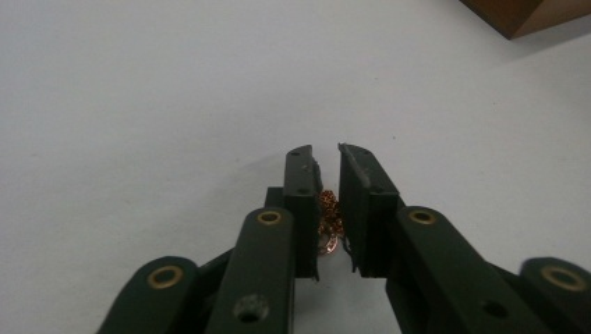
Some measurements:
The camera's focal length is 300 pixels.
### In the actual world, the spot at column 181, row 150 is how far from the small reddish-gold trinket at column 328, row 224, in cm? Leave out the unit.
6.5

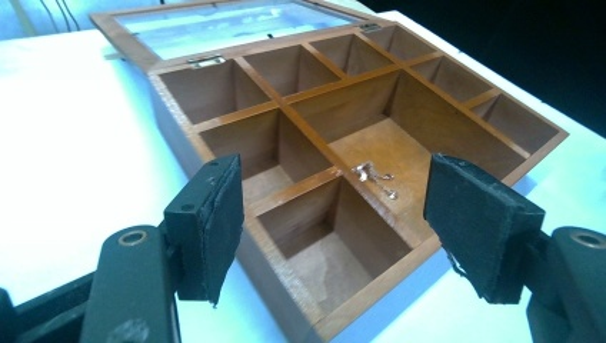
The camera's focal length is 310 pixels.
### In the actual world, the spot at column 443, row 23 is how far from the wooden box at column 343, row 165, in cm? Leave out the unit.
108.8

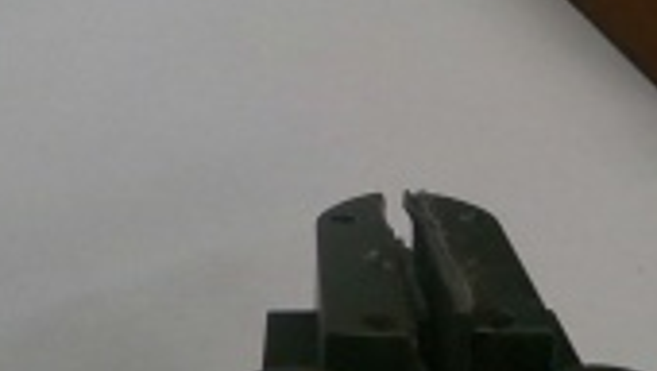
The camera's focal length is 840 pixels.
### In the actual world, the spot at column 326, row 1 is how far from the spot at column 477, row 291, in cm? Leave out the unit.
15.7

